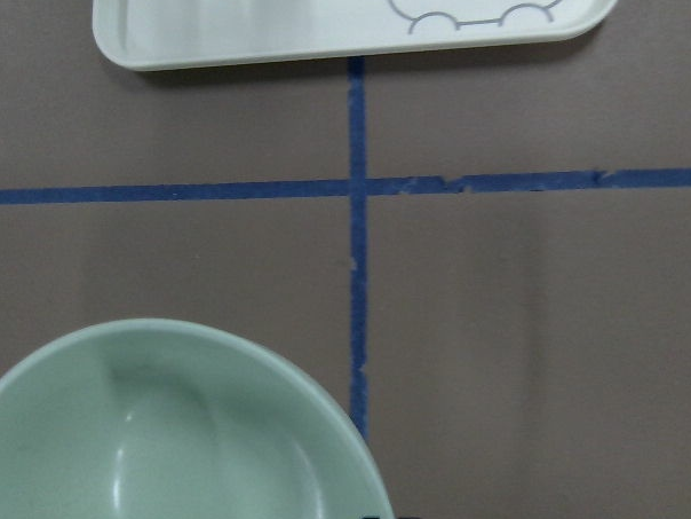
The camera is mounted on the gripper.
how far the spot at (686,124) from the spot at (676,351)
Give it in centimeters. Approximately 11.8 cm.
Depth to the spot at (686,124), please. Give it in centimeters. Roughly 27.5 cm from the viewpoint.
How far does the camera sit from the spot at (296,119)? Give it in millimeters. Approximately 315 mm.
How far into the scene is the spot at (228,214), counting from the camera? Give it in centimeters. Close to 31.9 cm.
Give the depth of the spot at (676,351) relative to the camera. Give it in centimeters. Its depth is about 26.8 cm.
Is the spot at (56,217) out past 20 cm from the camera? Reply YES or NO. YES.
